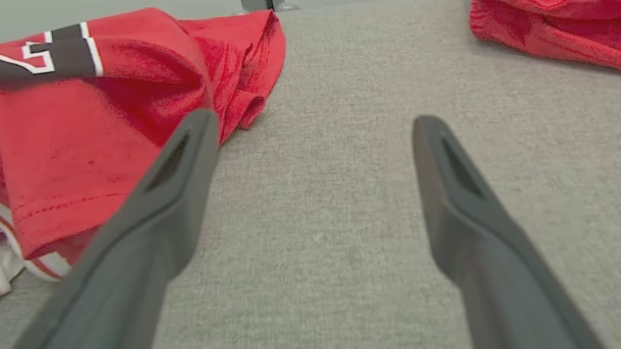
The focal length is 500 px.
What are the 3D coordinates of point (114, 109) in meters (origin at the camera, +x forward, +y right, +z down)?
(0.216, -0.085, -0.029)

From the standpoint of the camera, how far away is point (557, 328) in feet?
0.221

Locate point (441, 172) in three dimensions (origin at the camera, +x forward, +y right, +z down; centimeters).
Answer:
(9.1, 2.4, -0.1)

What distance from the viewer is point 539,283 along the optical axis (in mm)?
72

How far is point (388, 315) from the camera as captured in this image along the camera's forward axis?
0.186m

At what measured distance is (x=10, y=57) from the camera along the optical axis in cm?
20.1

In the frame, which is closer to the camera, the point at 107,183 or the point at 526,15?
the point at 107,183

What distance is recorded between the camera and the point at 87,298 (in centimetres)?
6.7

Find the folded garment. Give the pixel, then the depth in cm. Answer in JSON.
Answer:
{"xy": [608, 6], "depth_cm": 25.3}

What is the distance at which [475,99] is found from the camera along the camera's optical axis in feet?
0.872

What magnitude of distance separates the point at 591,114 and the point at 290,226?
161mm

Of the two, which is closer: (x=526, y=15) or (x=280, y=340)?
(x=280, y=340)

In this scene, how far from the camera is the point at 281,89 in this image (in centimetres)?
29.9

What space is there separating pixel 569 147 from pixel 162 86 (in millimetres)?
193

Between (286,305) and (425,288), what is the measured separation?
0.052 m

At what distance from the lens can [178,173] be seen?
8.8cm

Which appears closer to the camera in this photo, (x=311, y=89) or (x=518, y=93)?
(x=518, y=93)

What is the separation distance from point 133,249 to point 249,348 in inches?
4.80
